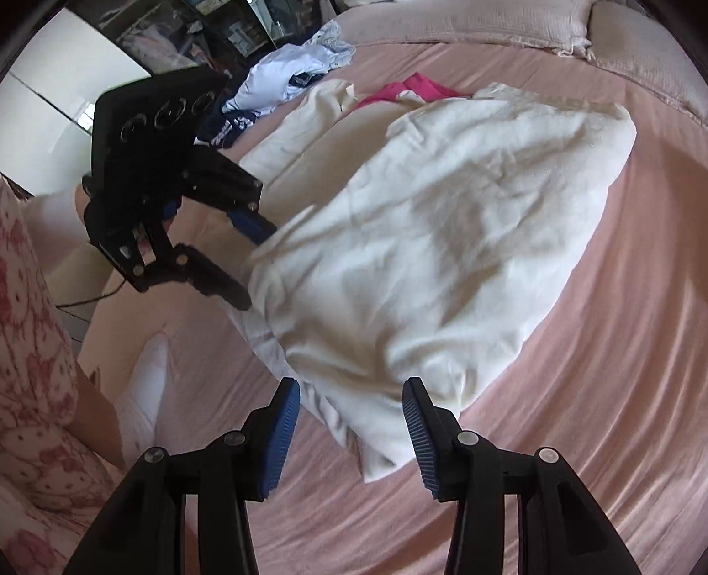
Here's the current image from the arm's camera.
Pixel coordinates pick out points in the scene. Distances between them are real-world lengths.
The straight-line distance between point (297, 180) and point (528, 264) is 24 centimeters.
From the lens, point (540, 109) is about 19 centimeters away.
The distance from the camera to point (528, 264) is 14 centimeters.
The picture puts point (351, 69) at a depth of 38 centimeters.
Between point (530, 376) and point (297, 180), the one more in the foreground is point (530, 376).
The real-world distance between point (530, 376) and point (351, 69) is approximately 50 centimeters.
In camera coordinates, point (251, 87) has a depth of 38 centimeters.
